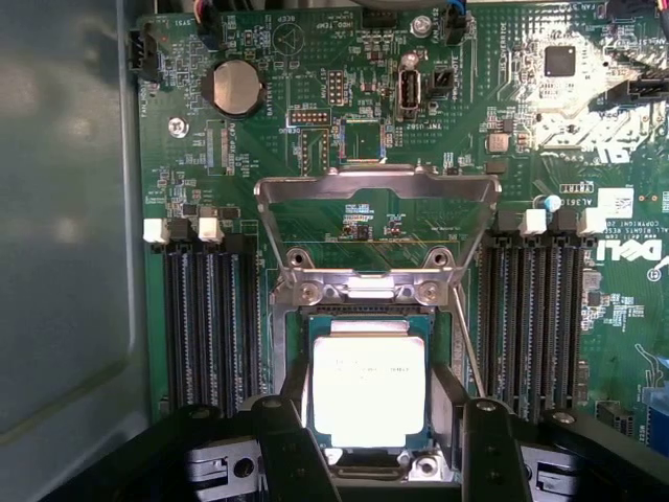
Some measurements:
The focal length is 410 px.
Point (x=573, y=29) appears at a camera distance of 0.150 metres.
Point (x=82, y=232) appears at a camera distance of 0.133 metres.
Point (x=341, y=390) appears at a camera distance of 0.156 metres.
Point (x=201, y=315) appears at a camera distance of 0.163 metres.
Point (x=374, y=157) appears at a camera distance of 0.158 metres.
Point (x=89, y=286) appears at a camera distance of 0.137 metres.
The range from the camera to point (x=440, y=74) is 0.145 metres.
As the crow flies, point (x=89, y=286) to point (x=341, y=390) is 0.096 metres.
